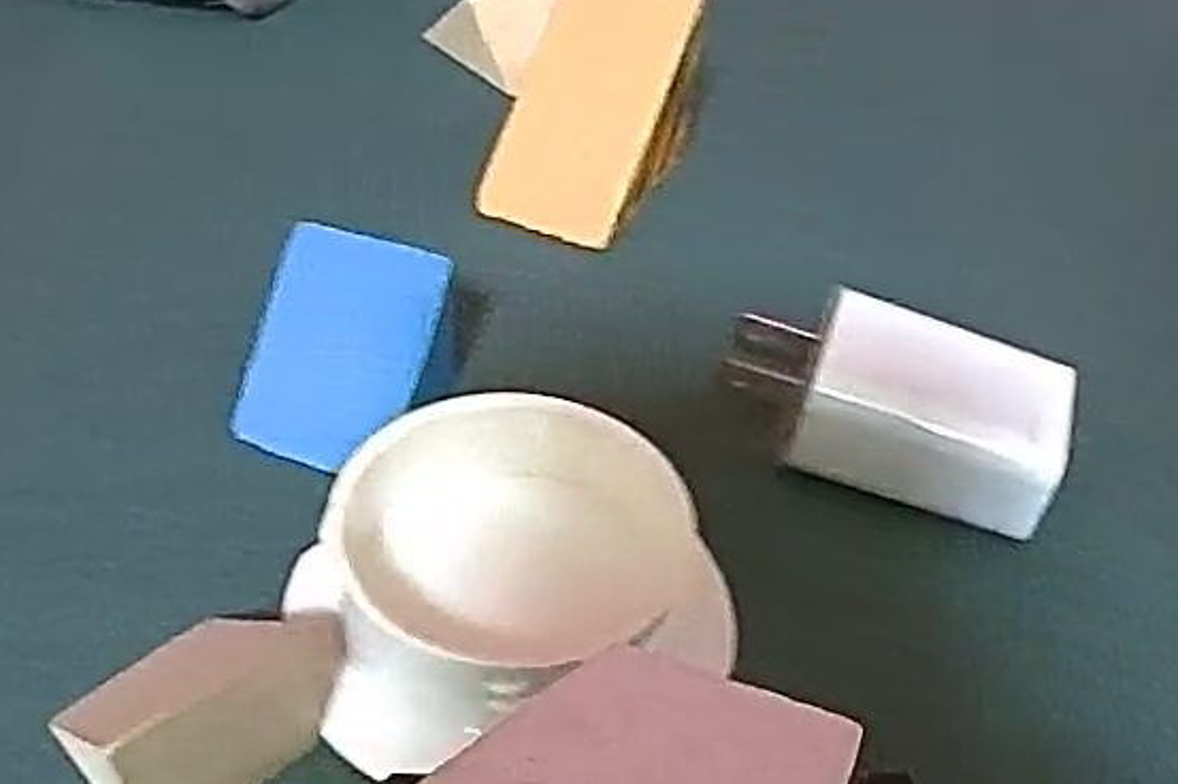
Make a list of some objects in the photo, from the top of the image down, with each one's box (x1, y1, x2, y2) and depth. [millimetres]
blue block: [230, 224, 458, 473]; 210 mm
white power adapter: [722, 290, 1078, 539]; 204 mm
white cup: [288, 392, 731, 773]; 175 mm

